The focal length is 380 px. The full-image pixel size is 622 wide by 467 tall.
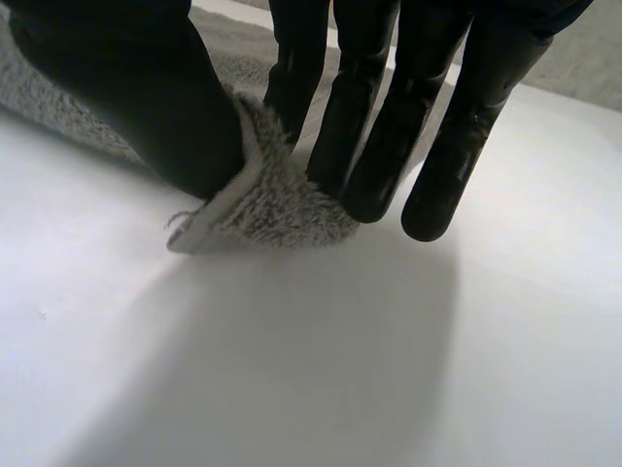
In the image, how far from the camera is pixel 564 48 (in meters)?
0.555

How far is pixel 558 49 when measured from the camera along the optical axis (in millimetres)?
558

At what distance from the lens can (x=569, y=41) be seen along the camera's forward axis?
1.802 ft

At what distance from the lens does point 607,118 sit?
52.4 cm

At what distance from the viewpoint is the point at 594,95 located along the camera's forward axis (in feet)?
1.887

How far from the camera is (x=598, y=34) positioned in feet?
1.758

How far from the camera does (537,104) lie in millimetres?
509

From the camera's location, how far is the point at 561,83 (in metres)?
0.578
